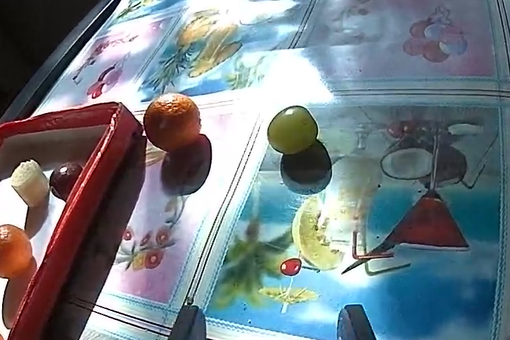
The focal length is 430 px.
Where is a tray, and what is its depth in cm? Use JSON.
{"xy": [53, 141], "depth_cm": 32.5}
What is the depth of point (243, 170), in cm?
23.2
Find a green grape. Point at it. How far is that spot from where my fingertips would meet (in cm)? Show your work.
Where the fingertips would meet: pixel (271, 329), depth ≈ 12.9 cm
Green grape: pixel (291, 132), depth ≈ 20.9 cm
Ahead = object depth - fingertip depth = 20.9 - 12.9 = 8.0 cm
Right of the fingertips ≈ 1.0 cm
Down from the fingertips ≈ -7.6 cm
Straight-line distance = √(ahead² + right² + down²) = √(8.0² + 1.0² + (-7.6)²) = 11.1 cm
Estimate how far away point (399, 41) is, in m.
0.246
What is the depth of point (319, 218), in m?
0.196
